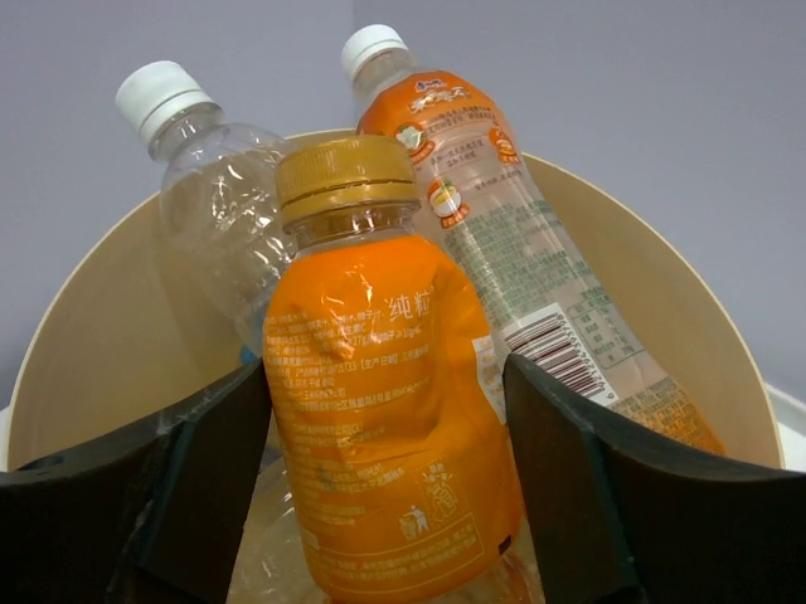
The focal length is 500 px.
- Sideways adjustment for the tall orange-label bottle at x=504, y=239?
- right: 37 mm
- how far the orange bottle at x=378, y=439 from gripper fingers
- 33 mm
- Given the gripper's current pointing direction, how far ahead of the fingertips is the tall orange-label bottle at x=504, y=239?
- 37 mm
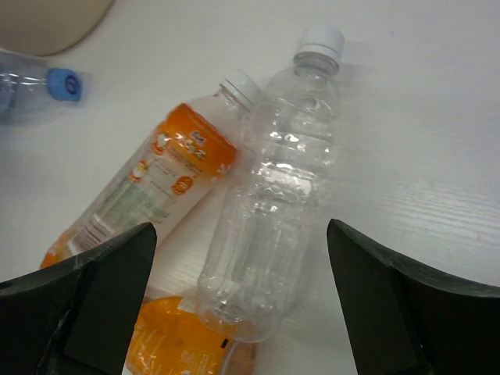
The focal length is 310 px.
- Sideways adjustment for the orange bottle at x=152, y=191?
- left: 64 mm
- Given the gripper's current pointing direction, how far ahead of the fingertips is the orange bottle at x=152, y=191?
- 58 mm
